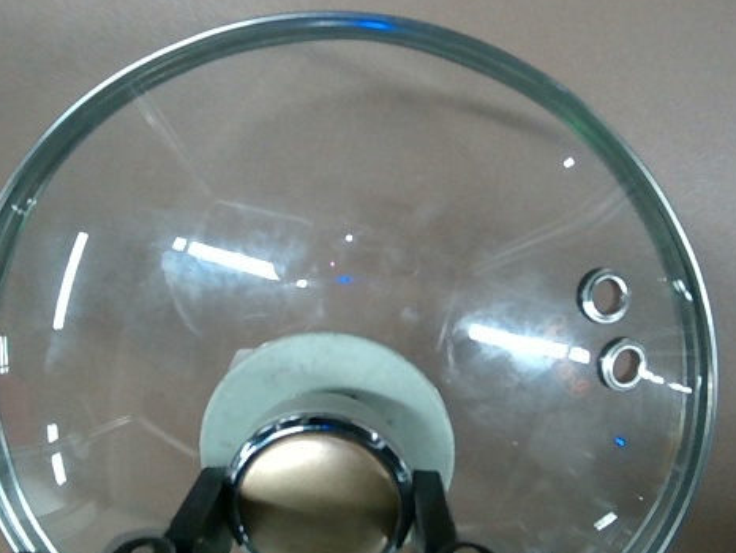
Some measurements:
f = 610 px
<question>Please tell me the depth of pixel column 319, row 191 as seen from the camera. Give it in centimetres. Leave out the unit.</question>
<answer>24.4</answer>
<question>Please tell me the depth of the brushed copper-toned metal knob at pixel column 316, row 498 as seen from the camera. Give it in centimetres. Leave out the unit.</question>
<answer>14.2</answer>
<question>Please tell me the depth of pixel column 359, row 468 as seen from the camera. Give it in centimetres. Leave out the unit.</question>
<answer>14.1</answer>
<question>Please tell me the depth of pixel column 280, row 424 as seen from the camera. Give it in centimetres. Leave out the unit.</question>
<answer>14.4</answer>
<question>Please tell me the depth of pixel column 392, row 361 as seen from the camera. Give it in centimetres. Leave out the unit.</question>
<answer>16.4</answer>
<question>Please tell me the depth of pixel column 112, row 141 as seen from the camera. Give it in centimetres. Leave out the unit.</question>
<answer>22.8</answer>
